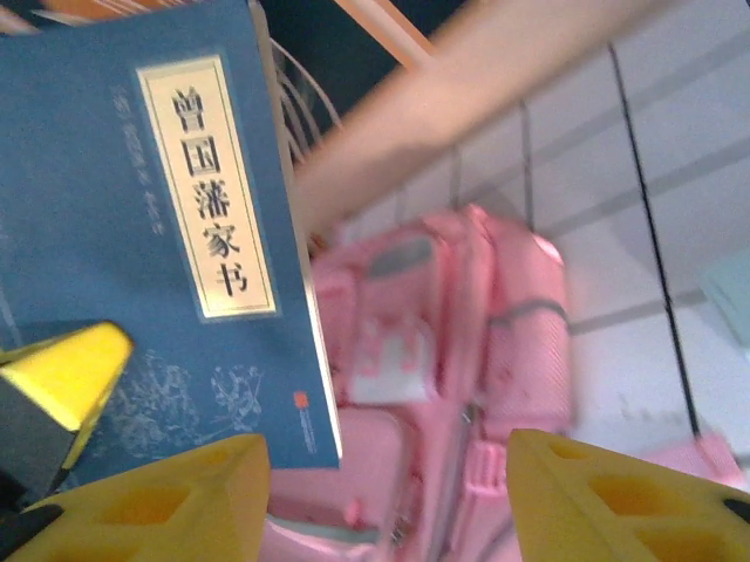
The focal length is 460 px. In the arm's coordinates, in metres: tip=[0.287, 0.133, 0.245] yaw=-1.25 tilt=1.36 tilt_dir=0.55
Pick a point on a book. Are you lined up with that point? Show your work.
Book: pixel (147, 221)
Where the gripper would land if lowered vertically: below the picture
Error right in the picture ≈ -0.064 m
Error up in the picture ≈ 0.094 m
Picture right, in the arm's axes = (cos(yaw), sin(yaw)) = (cos(-1.25), sin(-1.25)) = (0.315, -0.949)
Picture up, in the arm's axes = (-sin(yaw), cos(yaw)) = (0.949, 0.315)
Move = error right × picture right + error up × picture up = -0.064 × (0.315, -0.949) + 0.094 × (0.949, 0.315) = (0.069, 0.090) m
New position = tip + move = (0.287, 0.133) + (0.069, 0.090) = (0.356, 0.223) m
Length of the move = √(0.069² + 0.090²) = 0.113 m
Lined up (within 0.02 m)? 0.113 ≥ 0.02, so no
